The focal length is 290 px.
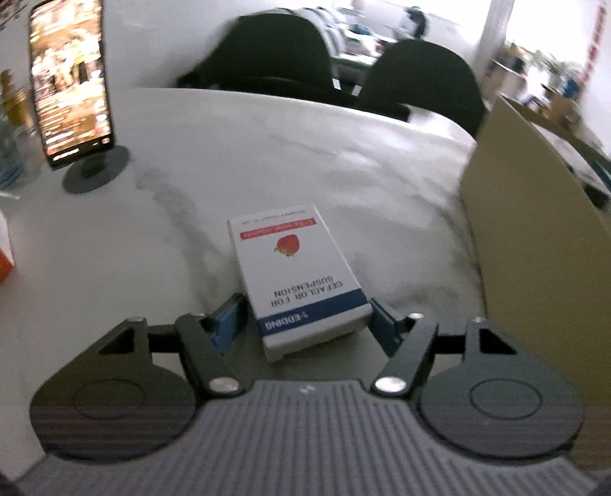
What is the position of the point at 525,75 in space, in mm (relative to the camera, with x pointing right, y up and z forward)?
(3042, 2309, 2577)

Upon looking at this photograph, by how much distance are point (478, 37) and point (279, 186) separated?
4.769 m

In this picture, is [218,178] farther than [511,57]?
No

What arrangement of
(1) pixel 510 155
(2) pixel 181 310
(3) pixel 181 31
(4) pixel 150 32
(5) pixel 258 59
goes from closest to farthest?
(2) pixel 181 310 < (1) pixel 510 155 < (4) pixel 150 32 < (3) pixel 181 31 < (5) pixel 258 59

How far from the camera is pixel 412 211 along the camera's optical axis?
0.722ft

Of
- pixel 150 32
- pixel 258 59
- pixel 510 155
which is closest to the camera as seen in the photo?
pixel 510 155

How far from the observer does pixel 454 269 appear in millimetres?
184

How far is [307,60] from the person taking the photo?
81.7 centimetres

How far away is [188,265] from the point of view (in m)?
0.166

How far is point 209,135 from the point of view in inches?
10.78

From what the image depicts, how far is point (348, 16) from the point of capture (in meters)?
2.602

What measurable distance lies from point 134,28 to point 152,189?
1.916 feet

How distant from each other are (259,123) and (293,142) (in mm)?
58

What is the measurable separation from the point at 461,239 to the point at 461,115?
83.1 centimetres

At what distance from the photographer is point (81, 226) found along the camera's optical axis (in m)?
0.177

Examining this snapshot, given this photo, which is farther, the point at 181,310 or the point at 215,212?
the point at 215,212

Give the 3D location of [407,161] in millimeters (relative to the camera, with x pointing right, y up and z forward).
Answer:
(102, 81, 272)

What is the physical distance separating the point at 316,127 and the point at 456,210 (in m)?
0.174

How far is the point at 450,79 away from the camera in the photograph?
0.731m

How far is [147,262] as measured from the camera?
0.537 ft

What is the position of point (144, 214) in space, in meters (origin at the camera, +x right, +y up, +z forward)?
(-0.124, 0.020, 0.191)

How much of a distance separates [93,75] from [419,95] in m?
0.891

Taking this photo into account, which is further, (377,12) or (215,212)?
(377,12)
